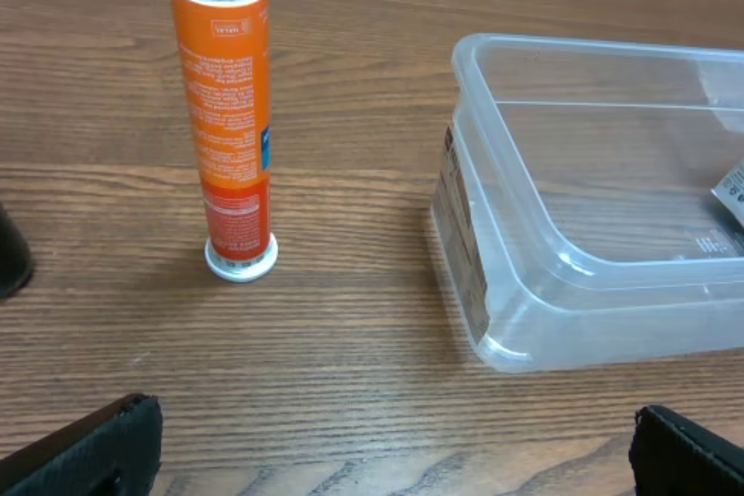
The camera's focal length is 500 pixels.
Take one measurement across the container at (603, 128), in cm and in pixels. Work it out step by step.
Real span ≈ 15.2 cm
Opposite edges: (655, 46), (655, 355)
Apparent span = 355 - 46 = 309 px
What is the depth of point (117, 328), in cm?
21.1
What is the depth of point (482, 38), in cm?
21.4
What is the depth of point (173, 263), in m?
0.23
